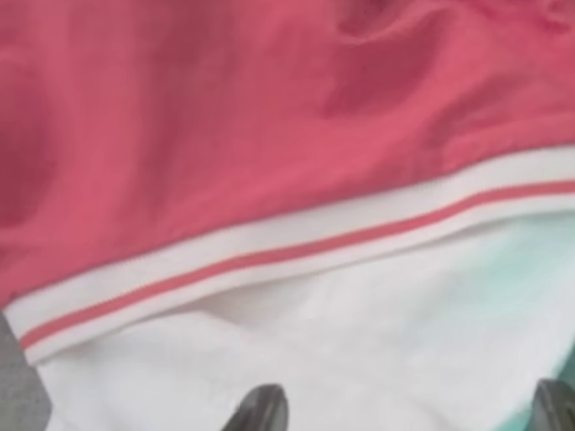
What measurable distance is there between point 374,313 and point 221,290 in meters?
0.038

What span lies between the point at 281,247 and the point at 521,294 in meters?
0.060

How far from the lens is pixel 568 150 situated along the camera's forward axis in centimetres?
13.6

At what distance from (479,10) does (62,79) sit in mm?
117

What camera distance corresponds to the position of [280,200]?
16.2 centimetres

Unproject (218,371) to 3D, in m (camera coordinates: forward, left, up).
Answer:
(0.139, 0.016, -0.035)

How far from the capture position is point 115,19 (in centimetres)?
18.7

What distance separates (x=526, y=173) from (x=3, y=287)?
13.3cm

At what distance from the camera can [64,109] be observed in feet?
0.622

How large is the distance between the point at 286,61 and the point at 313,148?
27mm

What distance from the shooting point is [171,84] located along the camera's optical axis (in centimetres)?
18.0

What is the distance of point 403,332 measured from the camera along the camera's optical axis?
13.5 cm

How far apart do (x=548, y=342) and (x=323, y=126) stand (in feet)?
0.282

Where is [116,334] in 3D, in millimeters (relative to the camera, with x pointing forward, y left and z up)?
(152, 41, -29)

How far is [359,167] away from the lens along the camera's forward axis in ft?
0.521

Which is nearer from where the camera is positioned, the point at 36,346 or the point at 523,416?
the point at 523,416

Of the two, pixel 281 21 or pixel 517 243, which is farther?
pixel 281 21

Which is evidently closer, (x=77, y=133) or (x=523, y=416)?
(x=523, y=416)

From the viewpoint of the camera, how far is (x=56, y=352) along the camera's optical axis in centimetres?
15.5

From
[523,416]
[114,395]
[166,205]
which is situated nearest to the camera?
[523,416]

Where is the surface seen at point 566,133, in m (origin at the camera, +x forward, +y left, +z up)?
(0.139, -0.064, 0.020)

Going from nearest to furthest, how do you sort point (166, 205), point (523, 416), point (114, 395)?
point (523, 416)
point (114, 395)
point (166, 205)

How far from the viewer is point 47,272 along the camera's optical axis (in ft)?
0.540
